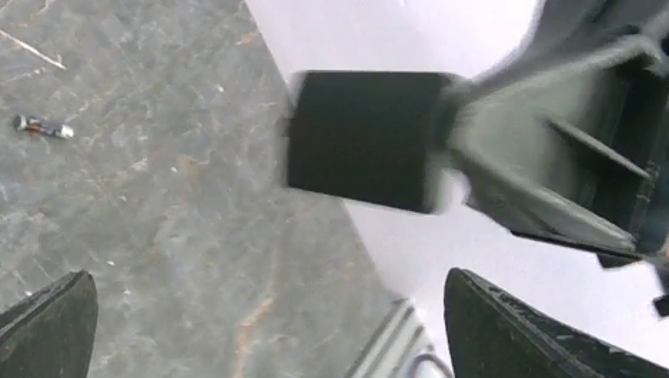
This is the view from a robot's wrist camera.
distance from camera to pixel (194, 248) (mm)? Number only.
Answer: 513
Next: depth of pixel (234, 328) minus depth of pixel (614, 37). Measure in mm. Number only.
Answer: 317
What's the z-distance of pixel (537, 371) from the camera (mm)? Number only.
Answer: 98
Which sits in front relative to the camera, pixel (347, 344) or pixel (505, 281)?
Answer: pixel (347, 344)
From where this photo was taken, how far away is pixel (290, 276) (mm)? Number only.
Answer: 623
